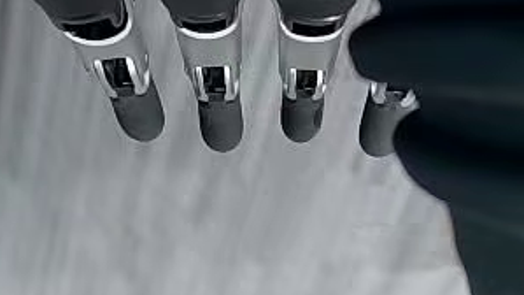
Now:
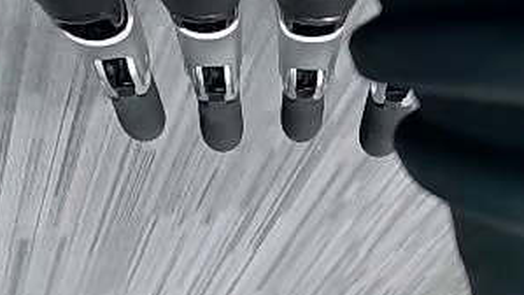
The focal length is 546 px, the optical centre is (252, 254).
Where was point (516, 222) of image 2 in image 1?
on the gripper
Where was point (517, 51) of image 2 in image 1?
on the gripper
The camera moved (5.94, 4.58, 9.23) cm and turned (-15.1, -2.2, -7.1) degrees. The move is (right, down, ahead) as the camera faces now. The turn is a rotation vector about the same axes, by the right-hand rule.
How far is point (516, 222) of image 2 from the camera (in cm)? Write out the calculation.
Match in image 1: it moves with the camera, so can't triangulate
Estimated depth ≈ 6.6 cm
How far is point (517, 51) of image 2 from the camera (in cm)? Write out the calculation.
Match in image 1: it moves with the camera, so can't triangulate
Estimated depth ≈ 5.6 cm
